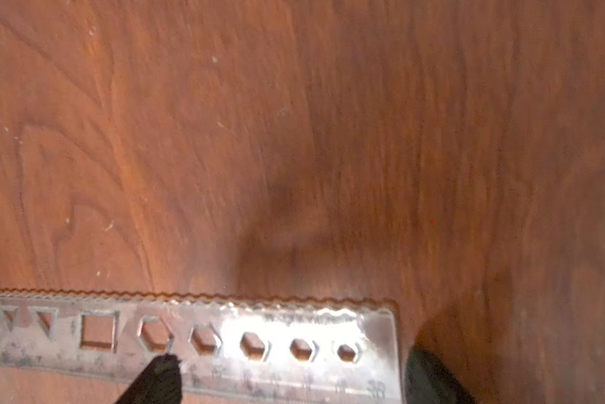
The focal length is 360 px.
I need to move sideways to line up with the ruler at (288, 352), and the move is 0.4 centimeters left.
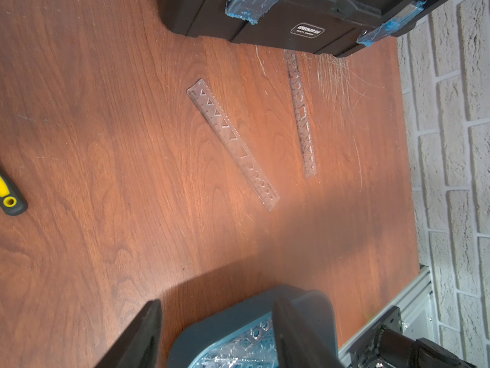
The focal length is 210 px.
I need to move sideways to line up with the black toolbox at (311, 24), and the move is 12.7 centimeters right.
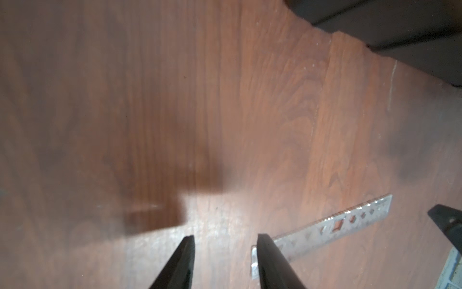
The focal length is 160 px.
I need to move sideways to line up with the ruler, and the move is 6.8 centimeters right.
